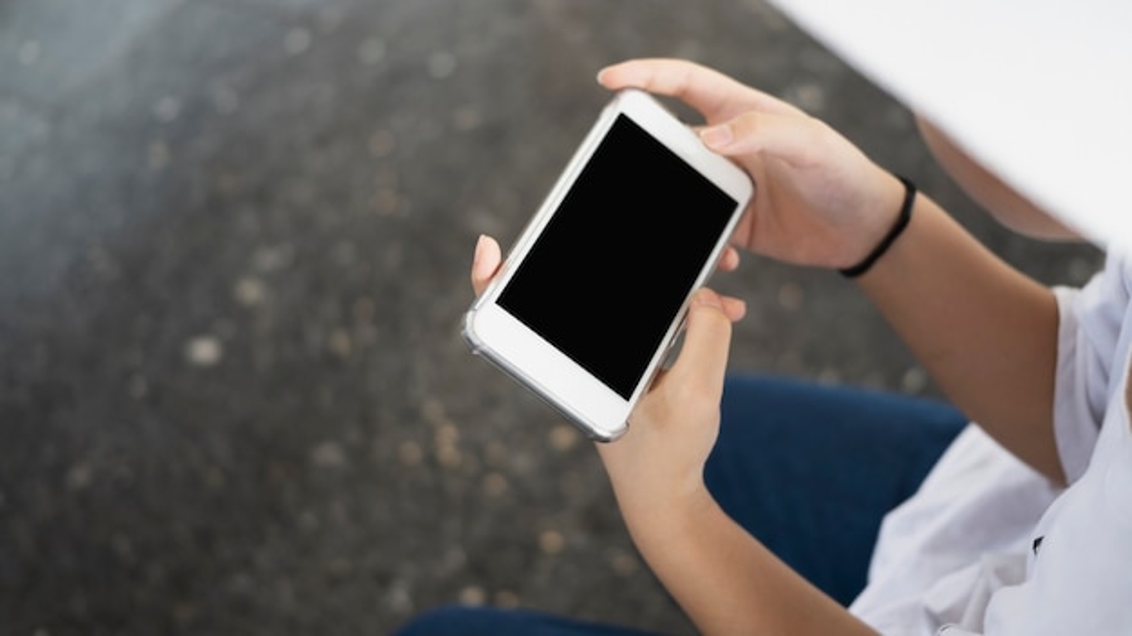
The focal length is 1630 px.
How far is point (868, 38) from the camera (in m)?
0.388
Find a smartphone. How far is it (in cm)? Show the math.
Pixel: (612, 266)
Edges: (543, 396), (684, 125)
Apparent size = sqrt((684 - 543)^2 + (396 - 125)^2) = 305 px
Actual size: about 13.0 cm
Distance = focal length * actual size / apparent size = 1630 * 13.0 / 305 = 69.5 cm
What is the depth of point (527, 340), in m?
0.673
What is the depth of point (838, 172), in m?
0.711
